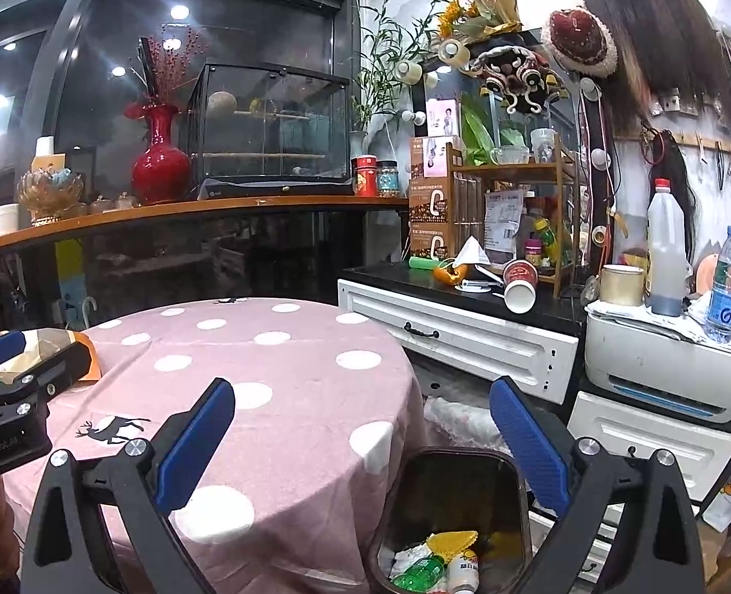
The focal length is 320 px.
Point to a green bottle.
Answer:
(422, 573)

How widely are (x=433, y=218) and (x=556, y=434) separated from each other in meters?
1.061

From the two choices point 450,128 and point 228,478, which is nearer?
point 228,478

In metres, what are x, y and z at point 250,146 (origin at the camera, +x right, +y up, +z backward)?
(-0.405, 0.529, -0.980)

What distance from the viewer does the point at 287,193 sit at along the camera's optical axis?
103.5cm

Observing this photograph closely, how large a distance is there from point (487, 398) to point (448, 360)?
16.5 cm

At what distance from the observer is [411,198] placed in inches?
44.52

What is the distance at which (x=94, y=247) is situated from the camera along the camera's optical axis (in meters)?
1.455

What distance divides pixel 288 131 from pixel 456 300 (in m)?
0.884

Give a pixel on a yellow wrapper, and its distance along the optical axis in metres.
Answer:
(453,542), 0.487 metres

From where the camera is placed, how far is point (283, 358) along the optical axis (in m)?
0.508

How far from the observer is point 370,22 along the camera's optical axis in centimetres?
112.2

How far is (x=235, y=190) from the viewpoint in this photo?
882 mm

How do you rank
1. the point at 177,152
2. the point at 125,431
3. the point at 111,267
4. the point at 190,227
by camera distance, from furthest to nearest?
the point at 190,227
the point at 111,267
the point at 177,152
the point at 125,431

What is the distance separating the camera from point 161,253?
1824mm

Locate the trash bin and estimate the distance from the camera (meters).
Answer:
[466,475], 0.496 meters

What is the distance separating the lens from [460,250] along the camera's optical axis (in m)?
0.990

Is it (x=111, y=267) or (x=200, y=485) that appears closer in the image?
(x=200, y=485)

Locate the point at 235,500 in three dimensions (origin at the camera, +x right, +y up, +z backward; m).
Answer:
(-0.112, -0.177, -0.217)

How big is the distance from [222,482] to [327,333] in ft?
1.315
